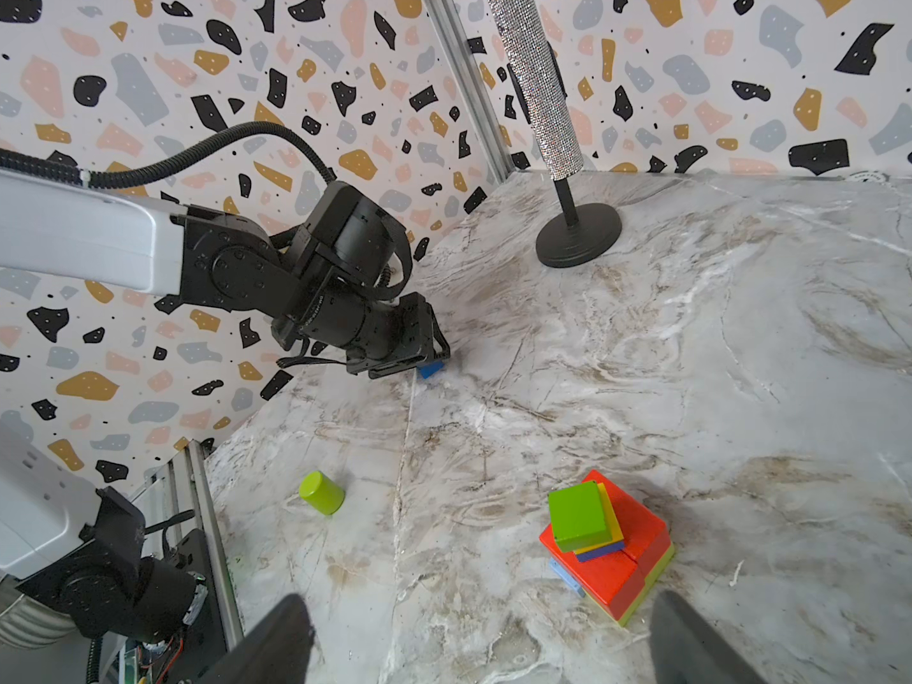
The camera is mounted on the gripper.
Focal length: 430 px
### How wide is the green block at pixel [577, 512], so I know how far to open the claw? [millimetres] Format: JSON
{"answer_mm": 30}

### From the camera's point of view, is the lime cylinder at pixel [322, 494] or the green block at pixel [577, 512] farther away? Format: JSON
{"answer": "lime cylinder"}

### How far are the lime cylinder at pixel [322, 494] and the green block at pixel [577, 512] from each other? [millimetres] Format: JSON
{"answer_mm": 297}

